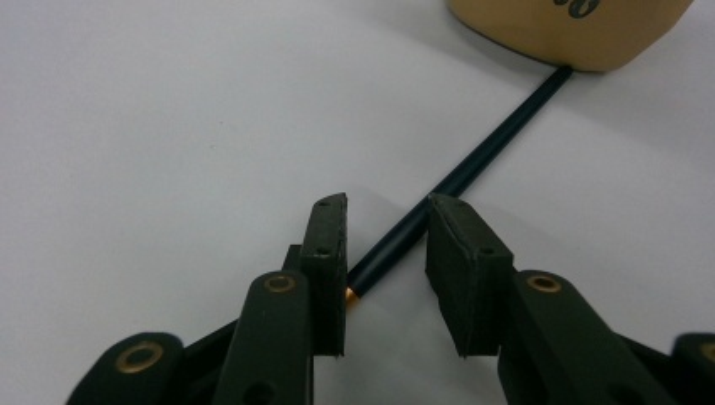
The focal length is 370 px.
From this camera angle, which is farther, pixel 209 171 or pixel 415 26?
pixel 415 26

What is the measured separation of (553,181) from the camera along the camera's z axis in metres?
0.118

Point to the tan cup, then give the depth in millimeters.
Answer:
(575, 27), 114 millimeters

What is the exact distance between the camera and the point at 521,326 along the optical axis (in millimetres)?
60

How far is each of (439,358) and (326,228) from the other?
51 mm

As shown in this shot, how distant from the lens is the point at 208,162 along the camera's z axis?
123 mm

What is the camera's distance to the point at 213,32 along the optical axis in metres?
0.145

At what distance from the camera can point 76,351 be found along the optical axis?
102mm

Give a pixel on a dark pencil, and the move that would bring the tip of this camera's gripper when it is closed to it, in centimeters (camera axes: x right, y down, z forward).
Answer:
[473,164], offset (2.9, -1.9, 0.6)

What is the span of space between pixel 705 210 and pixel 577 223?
0.133 ft

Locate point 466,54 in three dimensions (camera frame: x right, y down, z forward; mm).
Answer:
(41, -56, 138)

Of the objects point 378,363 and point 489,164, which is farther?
point 489,164

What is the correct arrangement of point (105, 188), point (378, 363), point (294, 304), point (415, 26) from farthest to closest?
point (415, 26) > point (105, 188) > point (378, 363) > point (294, 304)

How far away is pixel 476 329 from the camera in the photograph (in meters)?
0.071

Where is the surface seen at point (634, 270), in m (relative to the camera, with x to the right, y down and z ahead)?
(0.082, 0.020, 0.107)

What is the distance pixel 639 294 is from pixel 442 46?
0.344 ft

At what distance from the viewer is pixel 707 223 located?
11.2 cm

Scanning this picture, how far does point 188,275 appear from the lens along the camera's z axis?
0.109 m

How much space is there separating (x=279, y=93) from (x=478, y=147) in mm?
73
